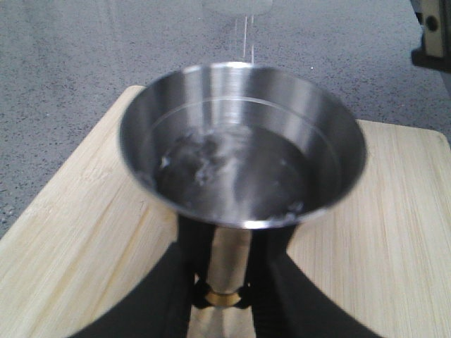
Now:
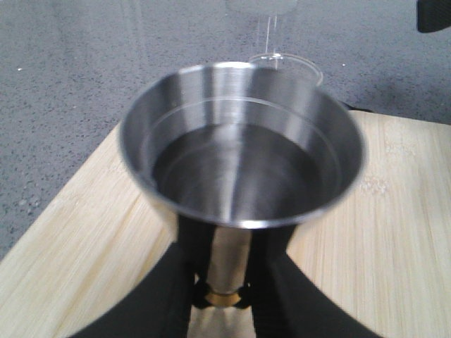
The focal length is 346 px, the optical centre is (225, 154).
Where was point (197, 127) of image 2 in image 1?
moved
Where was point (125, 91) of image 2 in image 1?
[98, 97]
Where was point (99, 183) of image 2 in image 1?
[72, 190]
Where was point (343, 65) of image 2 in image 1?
[311, 68]
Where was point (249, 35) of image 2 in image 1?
[221, 39]
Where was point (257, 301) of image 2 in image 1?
on the gripper
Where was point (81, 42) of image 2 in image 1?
[54, 48]
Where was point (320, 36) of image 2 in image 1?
[291, 39]
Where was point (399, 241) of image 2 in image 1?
[355, 236]
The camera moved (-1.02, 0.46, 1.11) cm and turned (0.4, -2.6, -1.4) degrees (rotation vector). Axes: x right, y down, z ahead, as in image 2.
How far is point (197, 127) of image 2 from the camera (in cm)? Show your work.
In image 1: it moved, so can't triangulate
Depth ~ 8.6 cm
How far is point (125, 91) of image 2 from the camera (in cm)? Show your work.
In image 1: (98, 97)
Lens distortion: small
With the camera's turn undone = (98, 97) rotated by (-0.4, 2.6, 1.4) degrees = (117, 97)
Disparity in x = 117 - 125 = -8 px, too small to triangulate
Depth ~ 33.3 cm
